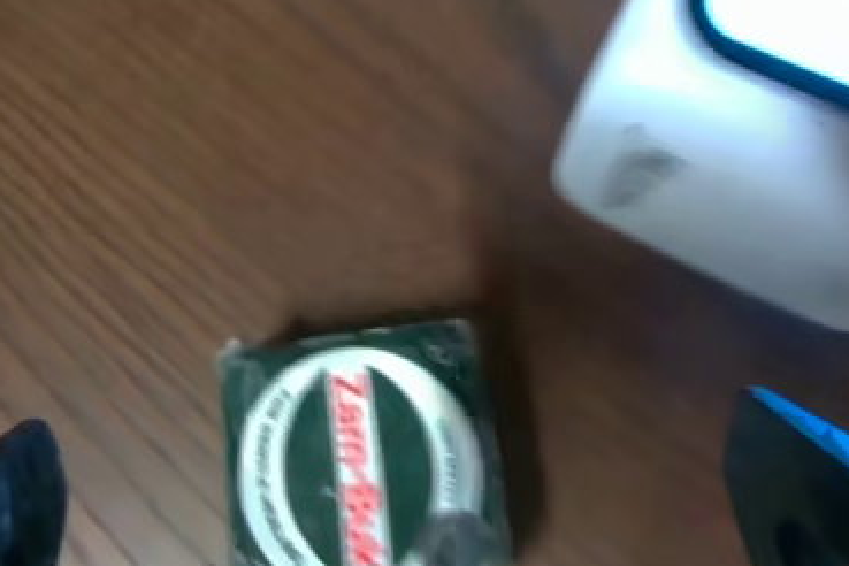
Approach-axis distance from fingertips to the small green Zam-Buk ointment box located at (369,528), please. [m] A rough figure will do. Digits only.

0.05

For a straight-on approach to the small green Zam-Buk ointment box, what lateral and vertical repositioning does the gripper need first? [m] A rough figure will do.

0.00 left, then 0.07 down

